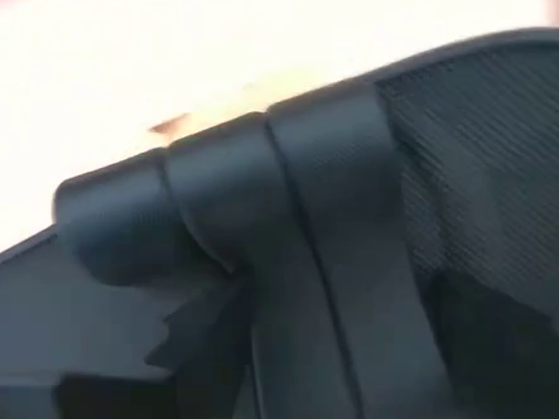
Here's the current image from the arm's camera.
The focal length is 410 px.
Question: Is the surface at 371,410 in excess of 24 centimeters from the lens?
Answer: no

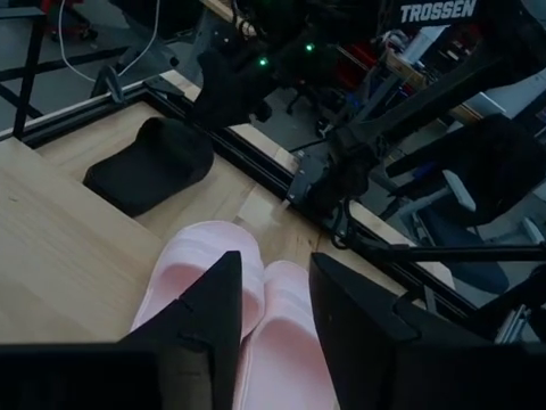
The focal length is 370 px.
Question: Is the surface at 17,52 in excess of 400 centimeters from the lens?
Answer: no

